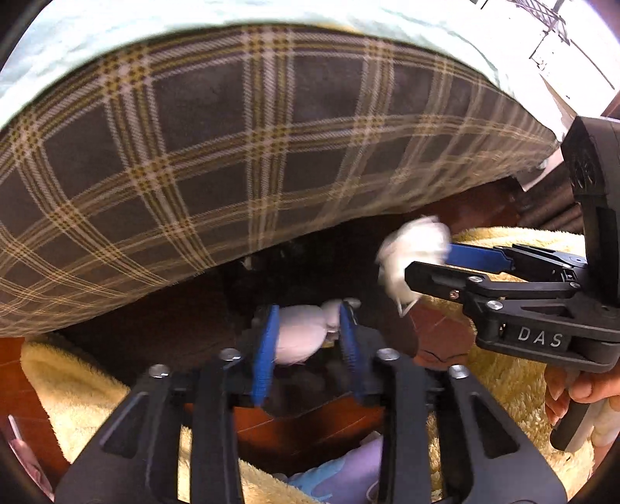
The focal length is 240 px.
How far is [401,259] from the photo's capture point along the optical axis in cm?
14.3

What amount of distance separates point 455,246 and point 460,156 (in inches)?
2.50

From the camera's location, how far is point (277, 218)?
0.106m

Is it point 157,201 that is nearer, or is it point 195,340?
point 157,201

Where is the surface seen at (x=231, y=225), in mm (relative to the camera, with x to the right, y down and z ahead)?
(-33, -10, 96)

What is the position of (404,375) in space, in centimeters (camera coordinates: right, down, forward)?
(3.0, 4.1, 6.5)

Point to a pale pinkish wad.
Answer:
(300,335)

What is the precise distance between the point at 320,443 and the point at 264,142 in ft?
2.020

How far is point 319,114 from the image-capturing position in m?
0.066

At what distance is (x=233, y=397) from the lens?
0.201 feet

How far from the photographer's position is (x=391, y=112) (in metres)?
0.076

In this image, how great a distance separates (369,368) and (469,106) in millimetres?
133

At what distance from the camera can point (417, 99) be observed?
74 millimetres

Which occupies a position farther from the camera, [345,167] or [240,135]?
[345,167]

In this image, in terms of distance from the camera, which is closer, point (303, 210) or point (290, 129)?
point (290, 129)

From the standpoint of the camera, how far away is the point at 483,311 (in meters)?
0.081

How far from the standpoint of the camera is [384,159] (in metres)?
0.099
